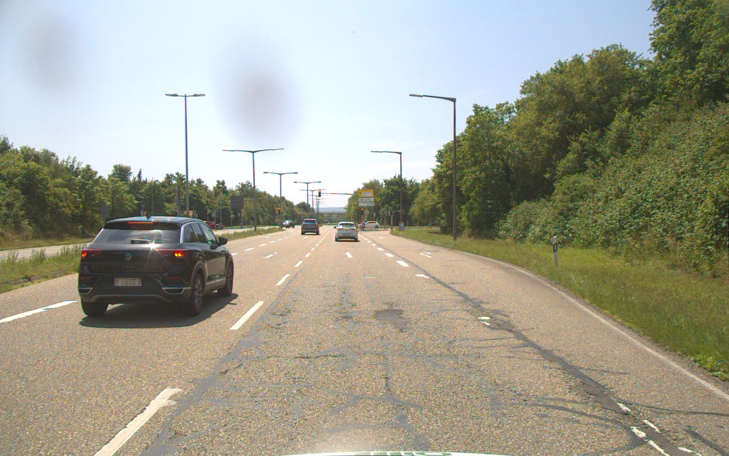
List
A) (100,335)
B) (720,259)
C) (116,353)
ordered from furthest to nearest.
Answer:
(720,259)
(100,335)
(116,353)

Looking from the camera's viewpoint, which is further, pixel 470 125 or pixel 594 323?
pixel 470 125

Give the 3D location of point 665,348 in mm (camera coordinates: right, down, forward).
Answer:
(3535, 1421, 7352)

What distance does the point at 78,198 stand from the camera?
55909 mm

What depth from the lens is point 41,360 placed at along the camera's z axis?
6597mm

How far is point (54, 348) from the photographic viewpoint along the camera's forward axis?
23.7ft

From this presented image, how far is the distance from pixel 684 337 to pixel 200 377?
5.70 meters

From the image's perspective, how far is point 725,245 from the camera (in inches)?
675

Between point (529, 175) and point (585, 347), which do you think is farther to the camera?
point (529, 175)

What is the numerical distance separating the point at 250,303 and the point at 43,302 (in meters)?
3.75

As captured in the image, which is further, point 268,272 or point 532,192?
point 532,192

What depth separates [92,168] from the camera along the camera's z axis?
7093 cm

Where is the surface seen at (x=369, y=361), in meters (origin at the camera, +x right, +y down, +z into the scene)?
(-0.01, 1.44, 6.74)

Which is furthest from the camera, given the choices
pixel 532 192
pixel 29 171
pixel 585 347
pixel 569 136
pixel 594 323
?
pixel 29 171

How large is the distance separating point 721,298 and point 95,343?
10314mm

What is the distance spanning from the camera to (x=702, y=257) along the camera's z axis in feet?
57.9

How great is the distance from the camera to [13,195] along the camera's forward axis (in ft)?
155

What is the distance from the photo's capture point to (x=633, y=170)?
2840 cm

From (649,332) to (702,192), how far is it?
13.9 m

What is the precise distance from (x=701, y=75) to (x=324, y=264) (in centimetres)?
2295

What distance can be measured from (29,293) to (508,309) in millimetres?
9703

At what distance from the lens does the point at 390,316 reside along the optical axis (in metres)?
9.70

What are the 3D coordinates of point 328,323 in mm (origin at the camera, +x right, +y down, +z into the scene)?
(-632, 1410, 9151)
